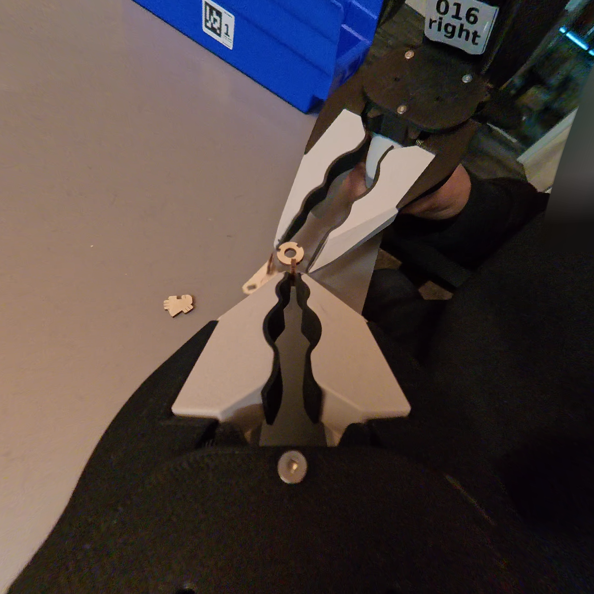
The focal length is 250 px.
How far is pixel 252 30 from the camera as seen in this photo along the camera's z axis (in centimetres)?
27.9

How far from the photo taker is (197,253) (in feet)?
0.60

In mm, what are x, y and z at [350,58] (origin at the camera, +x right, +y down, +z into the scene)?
(70, -309, 323)

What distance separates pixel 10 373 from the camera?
0.12 meters

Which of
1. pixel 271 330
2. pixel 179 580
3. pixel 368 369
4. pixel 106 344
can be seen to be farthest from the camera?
pixel 106 344

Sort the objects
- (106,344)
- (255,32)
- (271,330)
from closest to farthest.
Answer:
(271,330) < (106,344) < (255,32)

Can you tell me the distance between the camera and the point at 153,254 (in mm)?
172

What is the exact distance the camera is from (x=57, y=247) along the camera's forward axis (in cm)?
15.2

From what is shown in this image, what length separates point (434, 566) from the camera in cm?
3.9

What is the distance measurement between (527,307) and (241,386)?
0.19 metres

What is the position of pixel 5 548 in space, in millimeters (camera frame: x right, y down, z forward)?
(-114, 98, 97)

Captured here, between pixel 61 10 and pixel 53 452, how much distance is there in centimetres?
40.6

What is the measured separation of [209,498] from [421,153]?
0.19 meters

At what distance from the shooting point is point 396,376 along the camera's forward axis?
0.07 metres

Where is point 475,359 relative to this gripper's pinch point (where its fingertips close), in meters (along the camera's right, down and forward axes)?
(0.118, 0.056, 0.012)

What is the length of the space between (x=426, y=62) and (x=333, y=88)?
0.19m

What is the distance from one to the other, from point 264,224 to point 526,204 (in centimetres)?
26.7

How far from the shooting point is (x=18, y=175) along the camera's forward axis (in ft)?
0.54

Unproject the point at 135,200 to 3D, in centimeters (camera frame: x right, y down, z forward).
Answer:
(-12.0, -7.2, 18.5)

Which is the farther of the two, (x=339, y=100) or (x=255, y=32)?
(x=255, y=32)

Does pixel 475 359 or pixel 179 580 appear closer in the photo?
pixel 179 580

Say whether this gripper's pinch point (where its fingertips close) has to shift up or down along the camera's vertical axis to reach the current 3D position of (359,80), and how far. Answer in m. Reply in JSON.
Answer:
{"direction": "up", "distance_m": 0.130}

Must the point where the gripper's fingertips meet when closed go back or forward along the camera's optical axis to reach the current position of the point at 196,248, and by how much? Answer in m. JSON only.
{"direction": "forward", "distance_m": 0.033}

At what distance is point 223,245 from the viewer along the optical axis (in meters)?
0.20

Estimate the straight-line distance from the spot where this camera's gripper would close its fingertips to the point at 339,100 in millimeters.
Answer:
121

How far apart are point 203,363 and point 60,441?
0.10 metres

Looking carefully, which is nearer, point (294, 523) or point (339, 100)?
point (294, 523)
